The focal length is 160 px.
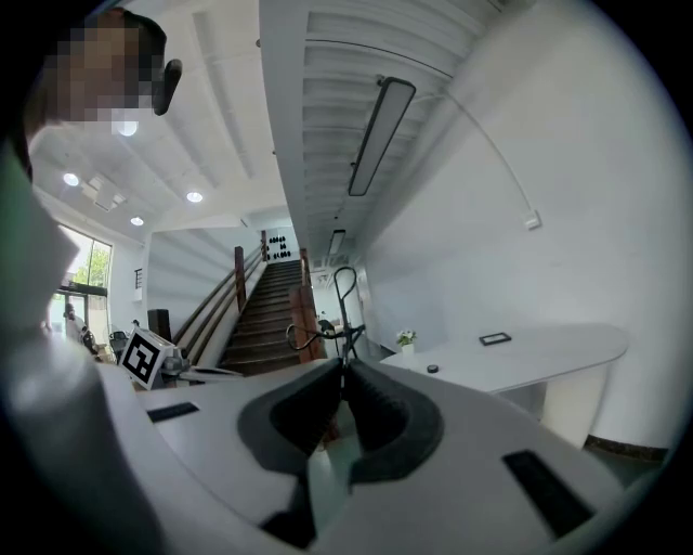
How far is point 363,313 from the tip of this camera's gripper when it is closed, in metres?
4.242

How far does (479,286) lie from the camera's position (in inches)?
41.10

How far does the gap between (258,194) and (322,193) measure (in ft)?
14.308

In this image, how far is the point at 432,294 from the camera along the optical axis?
5.236ft

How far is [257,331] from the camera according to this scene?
87.48 inches

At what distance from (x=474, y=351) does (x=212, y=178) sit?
7244 millimetres

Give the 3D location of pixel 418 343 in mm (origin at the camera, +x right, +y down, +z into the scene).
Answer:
(898, 851, 1939)

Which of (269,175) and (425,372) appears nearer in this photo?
(425,372)

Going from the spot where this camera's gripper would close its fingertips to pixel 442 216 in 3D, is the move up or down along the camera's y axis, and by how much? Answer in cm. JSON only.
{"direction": "up", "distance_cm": 60.2}

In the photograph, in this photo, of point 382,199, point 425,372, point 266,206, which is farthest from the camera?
point 266,206

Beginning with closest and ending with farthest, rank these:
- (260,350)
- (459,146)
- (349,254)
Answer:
(459,146), (260,350), (349,254)

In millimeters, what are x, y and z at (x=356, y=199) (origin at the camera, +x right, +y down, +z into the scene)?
(118, -1203, 2388)

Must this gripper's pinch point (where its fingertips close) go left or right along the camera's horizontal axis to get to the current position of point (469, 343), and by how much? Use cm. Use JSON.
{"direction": "right", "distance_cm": 70.5}

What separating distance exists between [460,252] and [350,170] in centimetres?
152.0

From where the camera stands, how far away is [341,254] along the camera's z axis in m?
4.453

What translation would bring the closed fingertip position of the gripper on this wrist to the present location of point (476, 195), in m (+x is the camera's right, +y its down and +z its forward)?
(0.926, -0.642, 0.818)

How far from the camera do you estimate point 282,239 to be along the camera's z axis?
6.042 meters

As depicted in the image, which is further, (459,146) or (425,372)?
(459,146)

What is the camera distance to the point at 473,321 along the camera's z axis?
1112 mm

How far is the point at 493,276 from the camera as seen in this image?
0.919 m

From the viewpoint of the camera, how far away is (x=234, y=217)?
499.0cm

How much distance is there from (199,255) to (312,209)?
1.778 metres

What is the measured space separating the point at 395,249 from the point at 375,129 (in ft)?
4.977

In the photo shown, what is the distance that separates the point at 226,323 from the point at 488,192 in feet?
11.060

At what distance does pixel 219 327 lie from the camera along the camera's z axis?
6.229 feet

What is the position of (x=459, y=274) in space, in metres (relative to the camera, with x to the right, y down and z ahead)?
(0.931, -0.023, 1.223)

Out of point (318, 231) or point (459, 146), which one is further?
point (318, 231)
